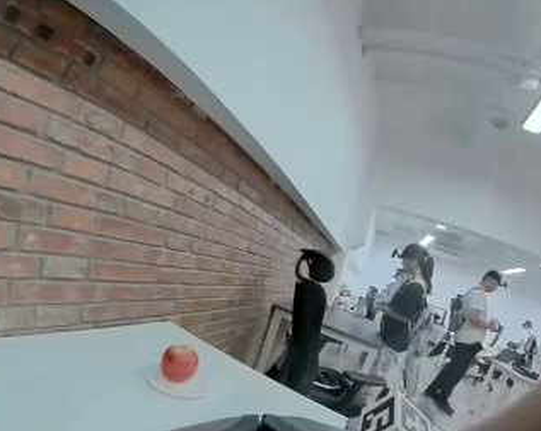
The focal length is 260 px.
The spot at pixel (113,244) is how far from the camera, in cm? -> 61.4
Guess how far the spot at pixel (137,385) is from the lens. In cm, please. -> 38.9
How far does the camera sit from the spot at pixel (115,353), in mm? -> 473
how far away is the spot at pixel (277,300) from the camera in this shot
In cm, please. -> 179.4
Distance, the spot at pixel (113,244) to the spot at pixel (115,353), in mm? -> 283
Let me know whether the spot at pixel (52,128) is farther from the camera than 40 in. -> Nope
